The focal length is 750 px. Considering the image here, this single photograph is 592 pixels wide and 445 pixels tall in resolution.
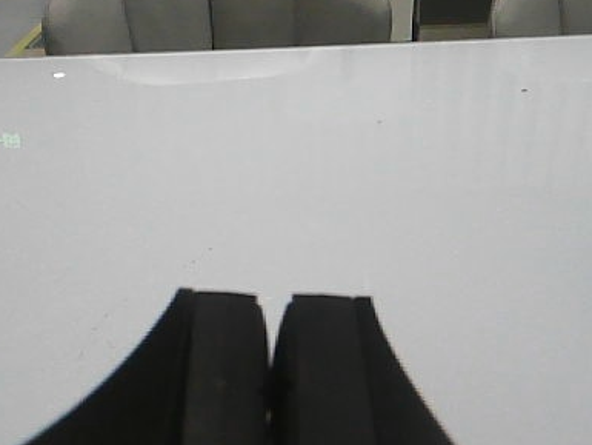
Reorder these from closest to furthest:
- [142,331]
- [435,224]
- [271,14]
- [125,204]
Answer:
[142,331] < [435,224] < [125,204] < [271,14]

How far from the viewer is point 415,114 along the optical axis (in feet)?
2.27

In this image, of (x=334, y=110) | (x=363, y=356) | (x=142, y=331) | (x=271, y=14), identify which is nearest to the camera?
(x=363, y=356)

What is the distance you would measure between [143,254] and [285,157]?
171mm

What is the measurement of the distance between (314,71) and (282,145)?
20.7 centimetres

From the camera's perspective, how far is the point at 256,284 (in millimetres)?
453

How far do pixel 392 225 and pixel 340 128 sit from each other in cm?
17.7

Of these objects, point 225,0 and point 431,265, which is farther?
point 225,0

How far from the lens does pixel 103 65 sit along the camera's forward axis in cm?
84.7

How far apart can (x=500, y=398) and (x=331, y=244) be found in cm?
16.1

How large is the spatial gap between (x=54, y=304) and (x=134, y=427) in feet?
1.25

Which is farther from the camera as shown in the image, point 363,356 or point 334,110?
point 334,110

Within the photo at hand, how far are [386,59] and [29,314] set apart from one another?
0.54 meters

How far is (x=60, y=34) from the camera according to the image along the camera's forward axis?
99.0 cm

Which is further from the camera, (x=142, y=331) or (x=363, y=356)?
(x=142, y=331)

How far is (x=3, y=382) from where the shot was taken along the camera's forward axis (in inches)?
14.98

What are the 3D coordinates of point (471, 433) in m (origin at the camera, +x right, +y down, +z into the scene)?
(0.078, 0.093, 0.346)

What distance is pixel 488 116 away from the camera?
68.4 centimetres

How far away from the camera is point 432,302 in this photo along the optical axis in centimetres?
43.4

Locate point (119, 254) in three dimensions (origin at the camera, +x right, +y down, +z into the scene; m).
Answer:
(-0.114, 0.021, 0.486)

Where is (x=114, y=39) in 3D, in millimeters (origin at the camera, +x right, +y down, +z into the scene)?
(-259, -261, 1060)

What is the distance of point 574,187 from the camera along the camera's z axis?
0.56 metres

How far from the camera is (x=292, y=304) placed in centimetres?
11.3
